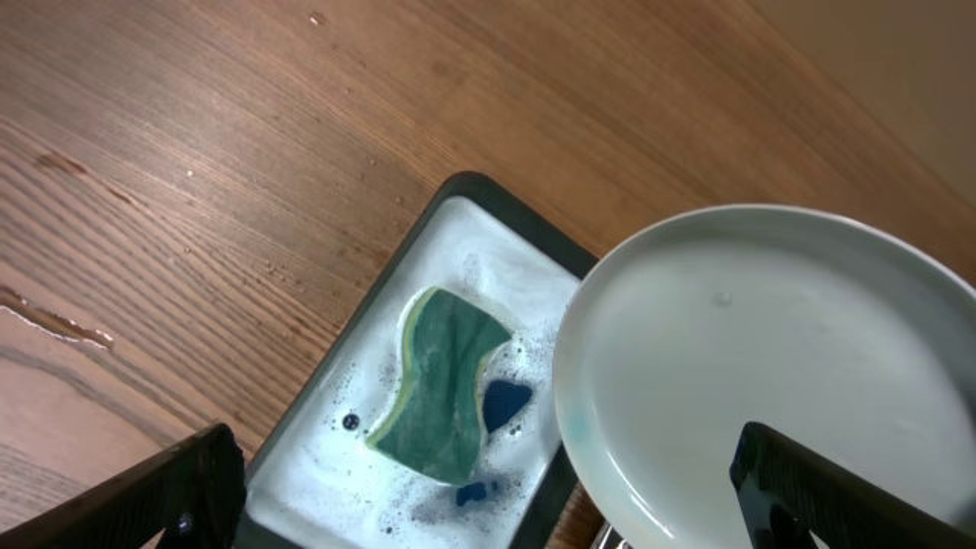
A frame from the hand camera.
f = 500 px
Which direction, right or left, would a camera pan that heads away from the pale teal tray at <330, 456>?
Right.
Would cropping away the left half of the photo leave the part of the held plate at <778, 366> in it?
Yes.
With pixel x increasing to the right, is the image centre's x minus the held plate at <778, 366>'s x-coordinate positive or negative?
Negative.
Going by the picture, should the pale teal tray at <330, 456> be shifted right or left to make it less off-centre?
Right.
